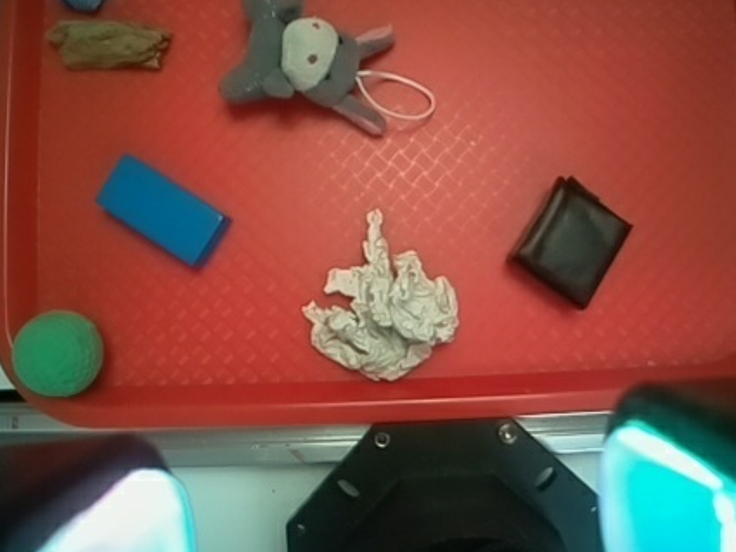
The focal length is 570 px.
Do you know how wide the green ball located at column 58, row 353 is? Use cm. Use a full sentence. Answer: The width of the green ball located at column 58, row 353 is 4.0 cm.
please estimate depth for the green ball located at column 58, row 353
Use cm. Use a full sentence. Answer: The green ball located at column 58, row 353 has a depth from the camera of 25.3 cm.
Tell me how far into the scene the blue block located at column 163, row 208 sits, measured from the camera. Use cm. Use a full sentence. Answer: The z-distance from the camera to the blue block located at column 163, row 208 is 27.9 cm.
